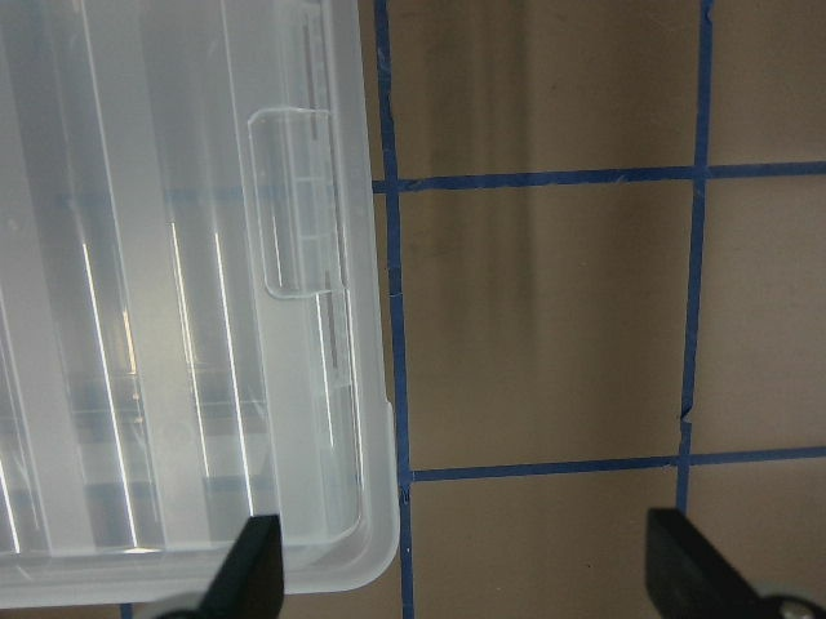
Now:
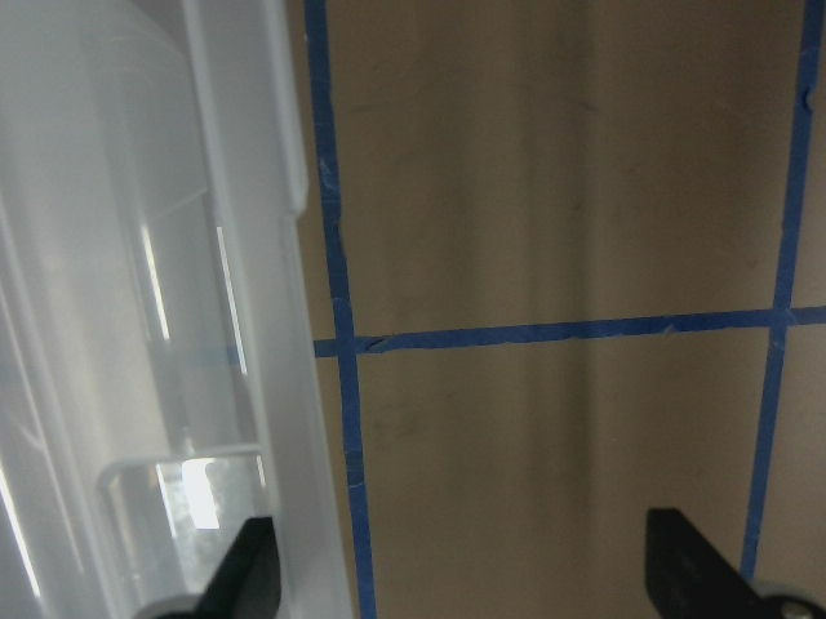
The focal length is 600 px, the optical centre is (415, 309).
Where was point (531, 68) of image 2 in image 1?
out of view
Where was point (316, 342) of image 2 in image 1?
[373, 182]
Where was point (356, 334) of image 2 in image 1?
[399, 177]
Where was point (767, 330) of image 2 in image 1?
[691, 182]
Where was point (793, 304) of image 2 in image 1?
[709, 163]
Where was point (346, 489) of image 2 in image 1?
[388, 298]
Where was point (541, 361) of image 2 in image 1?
[529, 201]
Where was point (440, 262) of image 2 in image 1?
[459, 124]
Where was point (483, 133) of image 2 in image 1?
[489, 33]
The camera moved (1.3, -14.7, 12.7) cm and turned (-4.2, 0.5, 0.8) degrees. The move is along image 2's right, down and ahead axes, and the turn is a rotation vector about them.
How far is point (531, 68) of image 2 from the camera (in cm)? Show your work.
In image 1: out of view, so can't triangulate
Depth ~ 28.8 cm
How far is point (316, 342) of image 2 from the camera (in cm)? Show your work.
In image 1: (373, 182)
Lens distortion: small
Corrected for the turn = (373, 182) rotated by (4.2, -0.5, -0.8) degrees = (365, 136)
Shift in y = 136 - 342 = -206 px
Pixels from centre = 136 - 309 = -173 px
Depth = (focal length * move down - pixels from centre * move ahead) / shift = (600 * (-14.7) - (-173) * 12.7) / (-206) = (-8820 - (-2197.1)) / (-206) = -6622.9 / (-206) = 32.1 cm
